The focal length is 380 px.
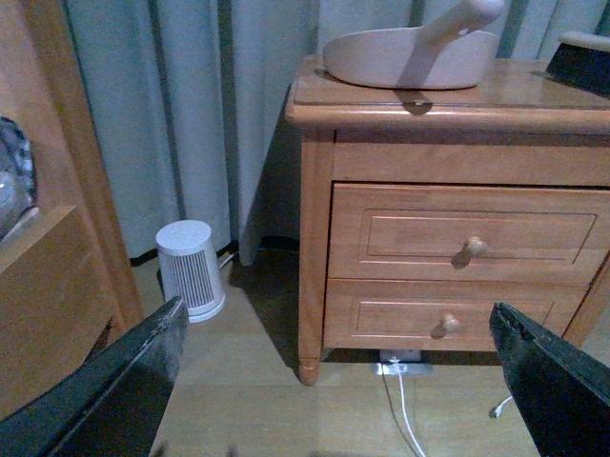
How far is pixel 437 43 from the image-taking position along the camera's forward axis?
39.6 centimetres

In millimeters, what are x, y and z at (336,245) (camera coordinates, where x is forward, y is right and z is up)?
(480, 41, -15)

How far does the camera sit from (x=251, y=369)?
70.2 cm

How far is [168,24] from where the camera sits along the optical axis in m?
0.626

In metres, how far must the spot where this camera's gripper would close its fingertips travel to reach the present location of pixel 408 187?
0.361

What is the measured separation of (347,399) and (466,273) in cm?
31.2

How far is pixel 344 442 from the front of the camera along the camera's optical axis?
1.933 feet

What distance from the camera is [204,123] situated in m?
0.747

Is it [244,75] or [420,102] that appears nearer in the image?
[420,102]

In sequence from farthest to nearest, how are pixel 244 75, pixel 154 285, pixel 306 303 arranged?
pixel 154 285 > pixel 244 75 > pixel 306 303

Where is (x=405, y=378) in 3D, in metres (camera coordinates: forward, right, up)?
(0.671, 0.179, -0.257)

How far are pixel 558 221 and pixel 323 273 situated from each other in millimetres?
293

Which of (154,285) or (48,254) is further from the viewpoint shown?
(154,285)

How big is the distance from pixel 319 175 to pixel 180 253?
41.9 centimetres

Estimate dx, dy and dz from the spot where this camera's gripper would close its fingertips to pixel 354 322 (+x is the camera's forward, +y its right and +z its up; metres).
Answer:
(0.462, 0.064, -0.110)

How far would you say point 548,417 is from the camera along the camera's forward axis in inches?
3.14

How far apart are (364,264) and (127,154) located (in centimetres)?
55.9

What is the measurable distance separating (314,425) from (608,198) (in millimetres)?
518

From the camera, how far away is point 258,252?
1.002 metres

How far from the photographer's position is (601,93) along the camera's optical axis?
428 mm

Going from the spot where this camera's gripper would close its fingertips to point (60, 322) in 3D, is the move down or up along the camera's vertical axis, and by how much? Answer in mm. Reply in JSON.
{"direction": "down", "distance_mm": 76}

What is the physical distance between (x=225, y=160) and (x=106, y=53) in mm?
287

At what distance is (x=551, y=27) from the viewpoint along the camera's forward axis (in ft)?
2.119

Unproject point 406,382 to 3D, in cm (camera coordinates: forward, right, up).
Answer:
(66.6, 17.9, -26.2)

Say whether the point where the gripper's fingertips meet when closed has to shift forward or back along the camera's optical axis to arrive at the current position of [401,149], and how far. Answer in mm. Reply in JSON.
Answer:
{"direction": "forward", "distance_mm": 312}

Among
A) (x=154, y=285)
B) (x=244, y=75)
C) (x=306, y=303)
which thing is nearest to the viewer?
(x=306, y=303)

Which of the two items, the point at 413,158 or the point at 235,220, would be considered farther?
the point at 235,220
